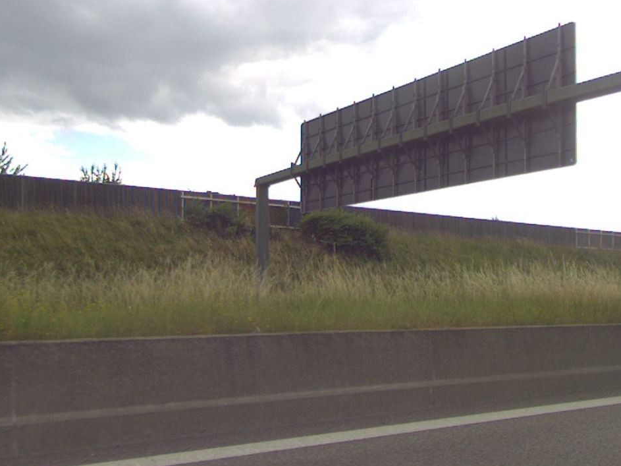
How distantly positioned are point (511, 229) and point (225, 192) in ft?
97.5

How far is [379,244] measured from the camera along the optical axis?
4641cm

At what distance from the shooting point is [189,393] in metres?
6.06

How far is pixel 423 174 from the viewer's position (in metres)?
25.8

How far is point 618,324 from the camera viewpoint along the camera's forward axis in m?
10.7

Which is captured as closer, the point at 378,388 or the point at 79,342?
the point at 79,342

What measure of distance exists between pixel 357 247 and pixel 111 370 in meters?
39.7

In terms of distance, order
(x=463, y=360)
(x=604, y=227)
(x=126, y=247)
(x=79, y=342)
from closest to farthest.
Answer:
(x=79, y=342) → (x=463, y=360) → (x=126, y=247) → (x=604, y=227)

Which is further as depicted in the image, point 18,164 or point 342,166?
point 18,164

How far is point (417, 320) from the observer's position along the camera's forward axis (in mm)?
8645

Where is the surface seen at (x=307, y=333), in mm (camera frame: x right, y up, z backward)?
(-42, -1061, -7107)

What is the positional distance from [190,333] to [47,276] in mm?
26283

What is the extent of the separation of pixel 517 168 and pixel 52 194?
25.7 metres

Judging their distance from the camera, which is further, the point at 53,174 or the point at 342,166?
the point at 53,174

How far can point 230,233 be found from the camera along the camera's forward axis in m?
40.5

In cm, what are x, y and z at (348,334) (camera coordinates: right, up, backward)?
(42, -111, -743)

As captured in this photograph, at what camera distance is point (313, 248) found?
141 ft

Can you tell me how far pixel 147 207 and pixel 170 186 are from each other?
2.80m

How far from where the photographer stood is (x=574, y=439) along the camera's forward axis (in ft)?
20.9

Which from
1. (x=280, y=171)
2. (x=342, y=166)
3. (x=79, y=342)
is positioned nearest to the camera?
(x=79, y=342)

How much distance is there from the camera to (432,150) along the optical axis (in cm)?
2523

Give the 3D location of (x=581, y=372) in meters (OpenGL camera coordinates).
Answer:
(3.91, -1.96, -9.87)

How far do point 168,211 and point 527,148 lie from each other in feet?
79.6
